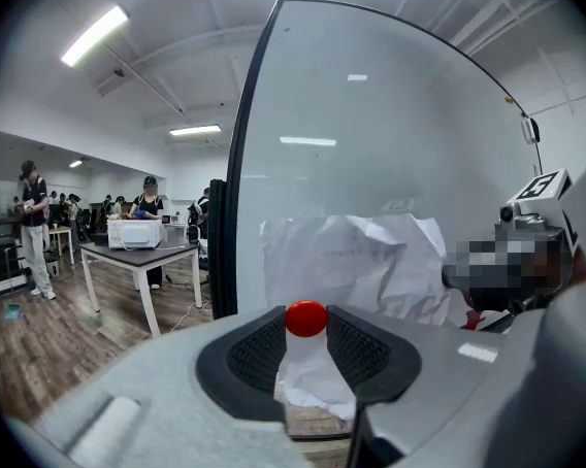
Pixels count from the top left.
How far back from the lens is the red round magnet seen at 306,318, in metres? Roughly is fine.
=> 0.10
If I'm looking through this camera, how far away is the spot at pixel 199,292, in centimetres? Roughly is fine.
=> 167
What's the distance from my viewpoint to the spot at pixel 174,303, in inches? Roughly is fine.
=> 67
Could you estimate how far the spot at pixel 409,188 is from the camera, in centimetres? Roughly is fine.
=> 21
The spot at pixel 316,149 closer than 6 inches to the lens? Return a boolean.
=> false
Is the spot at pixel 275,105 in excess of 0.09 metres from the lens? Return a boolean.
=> true
